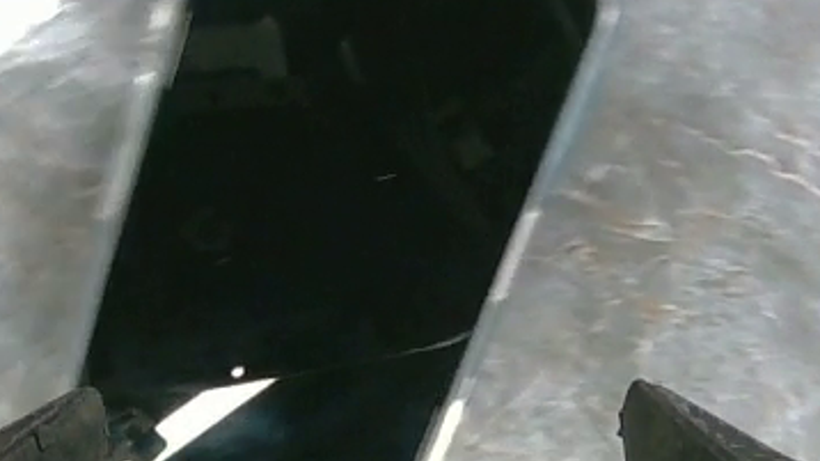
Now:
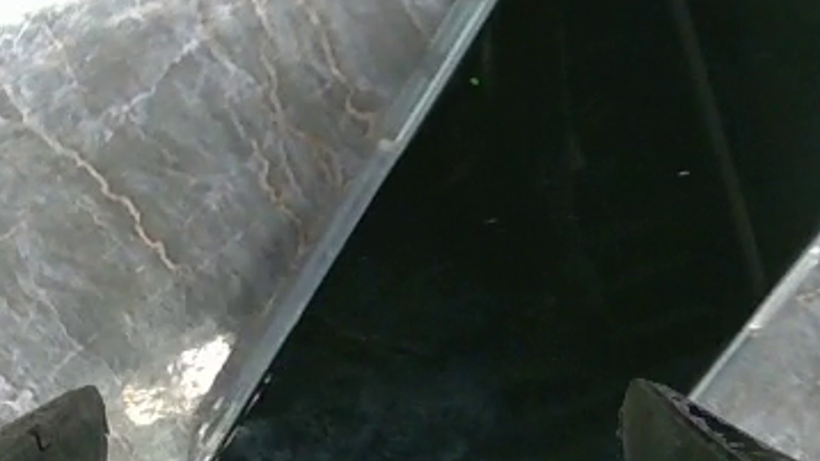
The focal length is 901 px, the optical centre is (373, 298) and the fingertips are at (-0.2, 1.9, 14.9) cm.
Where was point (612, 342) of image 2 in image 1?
[367, 341]
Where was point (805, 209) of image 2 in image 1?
[510, 181]
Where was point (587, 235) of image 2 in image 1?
[317, 251]
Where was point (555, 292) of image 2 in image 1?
[300, 308]
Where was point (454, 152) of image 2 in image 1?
[174, 205]
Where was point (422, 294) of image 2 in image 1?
[183, 340]
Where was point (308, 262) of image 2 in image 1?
[75, 334]
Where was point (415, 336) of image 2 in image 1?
[188, 378]
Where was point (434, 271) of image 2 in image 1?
[187, 316]
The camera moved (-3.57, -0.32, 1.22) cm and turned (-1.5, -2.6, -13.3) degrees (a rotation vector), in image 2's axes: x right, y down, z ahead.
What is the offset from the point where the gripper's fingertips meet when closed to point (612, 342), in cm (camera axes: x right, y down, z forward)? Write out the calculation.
Match in image 1: (367, 341)
Lens distortion: small
Corrected for the turn = (367, 341) rotated by (1.5, 2.6, 13.3) degrees = (401, 320)
Shift in x = 401 − 612 = -211 px
Pixels from centre = 401 − 373 = 28 px
Depth = (focal length × move right − pixels from centre × move ahead) ÷ shift = (901 × (-3.57) − 28 × 1.22) ÷ (-211) = (-3216.57 − 34.16) ÷ (-211) = -3250.73 ÷ (-211) = 15.4 cm
Right of the camera = (x − centre x) × depth ÷ focal length = (612 − 373) × 15.4 ÷ 901 = 4.1 cm
Down from the camera = (y − centre y) × depth ÷ focal length = (342 − 298) × 15.4 ÷ 901 = 0.8 cm
From the fingertips = (right, down, depth) − fingertips = (4.1, 0.8, 15.4) − (-0.2, 1.9, 14.9) = (4.3, -1.1, 0.5) cm
Between the fingers? maybe
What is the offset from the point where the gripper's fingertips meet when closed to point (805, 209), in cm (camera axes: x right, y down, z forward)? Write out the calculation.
Match in image 1: (510, 181)
Lens distortion: small
Corrected for the turn = (510, 181) rotated by (1.5, 2.6, 13.3) degrees = (579, 196)
Shift in x = 579 − 805 = -226 px
Pixels from centre = 579 − 373 = 206 px
Depth = (focal length × move right − pixels from centre × move ahead) ÷ shift = (901 × (-3.57) − 206 × 1.22) ÷ (-226) = (-3216.57 − 251.32) ÷ (-226) = -3467.89 ÷ (-226) = 15.3 cm
Right of the camera = (x − centre x) × depth ÷ focal length = (805 − 373) × 15.3 ÷ 901 = 7.3 cm
Down from the camera = (y − centre y) × depth ÷ focal length = (209 − 298) × 15.3 ÷ 901 = -1.5 cm
From the fingertips = (right, down, depth) − fingertips = (7.3, -1.5, 15.3) − (-0.2, 1.9, 14.9) = (7.5, -3.4, 0.4) cm
Between the fingers? no
